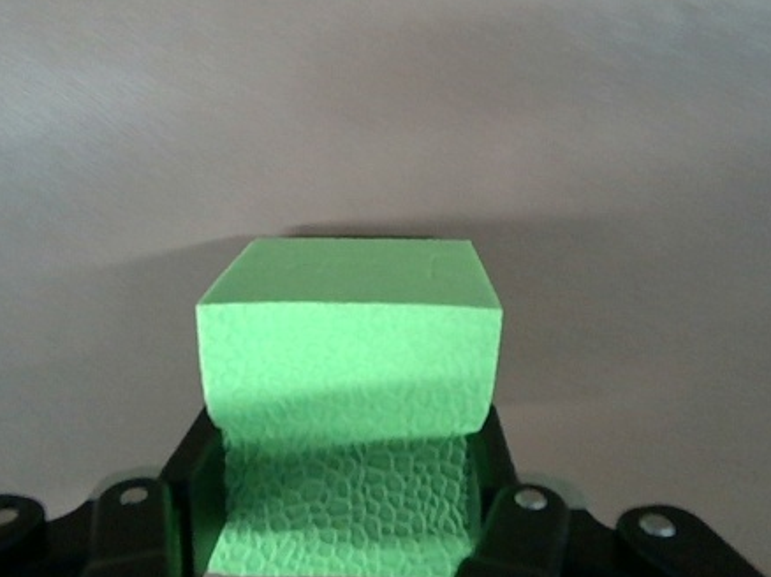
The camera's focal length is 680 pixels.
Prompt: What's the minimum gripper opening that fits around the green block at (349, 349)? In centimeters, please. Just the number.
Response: 5.6

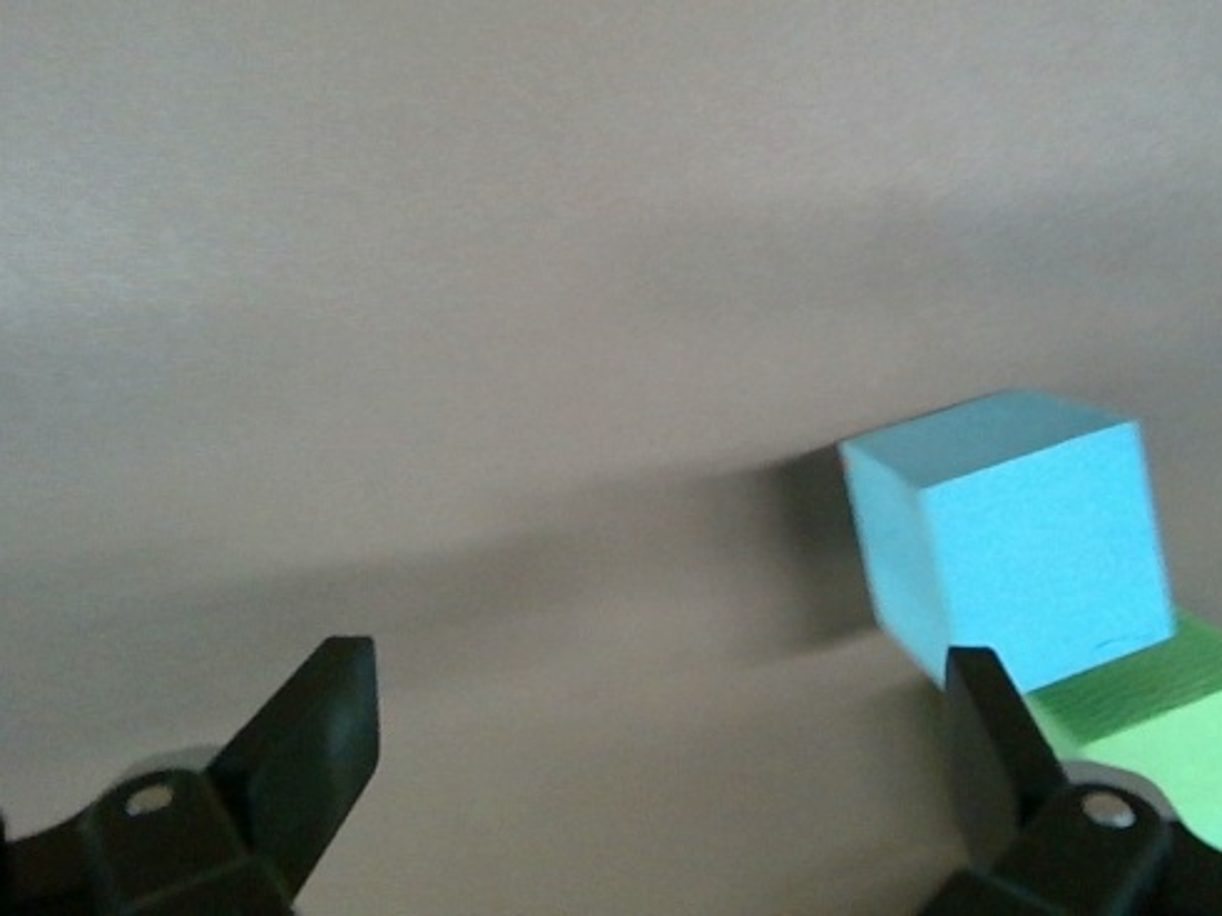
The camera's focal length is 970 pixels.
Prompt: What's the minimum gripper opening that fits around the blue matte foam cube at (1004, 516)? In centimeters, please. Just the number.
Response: 8.0

